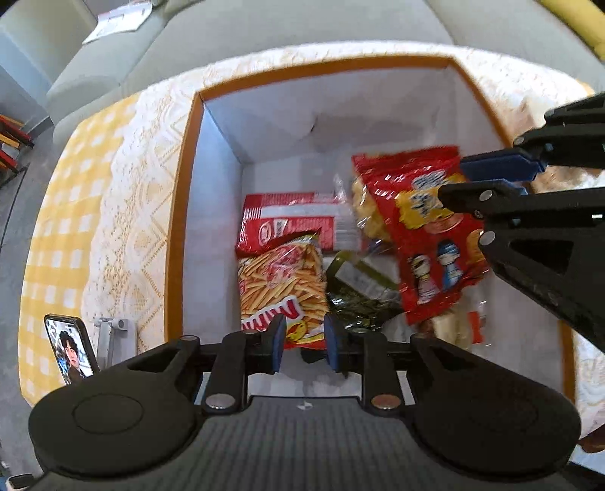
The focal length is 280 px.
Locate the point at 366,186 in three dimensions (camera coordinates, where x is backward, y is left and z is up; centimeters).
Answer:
(-19.1, -4.4, 4.6)

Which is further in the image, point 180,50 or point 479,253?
point 180,50

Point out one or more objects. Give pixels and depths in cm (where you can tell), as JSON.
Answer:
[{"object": "yellow check tablecloth", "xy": [56, 227]}, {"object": "dark seaweed pack", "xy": [359, 291], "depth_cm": 22.5}, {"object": "stand", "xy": [106, 341], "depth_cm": 22.8}, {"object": "orange-rimmed box", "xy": [181, 196], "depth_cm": 16.1}, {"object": "red snack bag", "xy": [427, 235], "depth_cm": 18.4}, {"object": "red wafer packet", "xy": [295, 218], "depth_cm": 25.0}]

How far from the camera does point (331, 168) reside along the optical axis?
0.878 feet

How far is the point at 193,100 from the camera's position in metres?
0.184

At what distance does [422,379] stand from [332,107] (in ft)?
0.722

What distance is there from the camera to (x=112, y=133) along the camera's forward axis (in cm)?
37.5

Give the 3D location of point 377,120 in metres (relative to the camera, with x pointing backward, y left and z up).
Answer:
(-0.235, -0.068, 0.122)

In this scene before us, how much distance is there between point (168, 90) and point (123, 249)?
0.935ft

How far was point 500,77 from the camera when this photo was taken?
0.957ft

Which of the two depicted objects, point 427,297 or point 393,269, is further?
point 393,269

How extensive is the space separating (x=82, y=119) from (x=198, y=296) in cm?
66.1

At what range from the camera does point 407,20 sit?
14.83 inches

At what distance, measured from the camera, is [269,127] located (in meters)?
0.237

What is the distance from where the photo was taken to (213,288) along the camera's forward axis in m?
0.190

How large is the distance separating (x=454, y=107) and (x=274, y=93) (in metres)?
0.151

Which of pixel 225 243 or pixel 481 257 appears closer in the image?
pixel 481 257

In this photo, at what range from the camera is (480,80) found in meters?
0.293
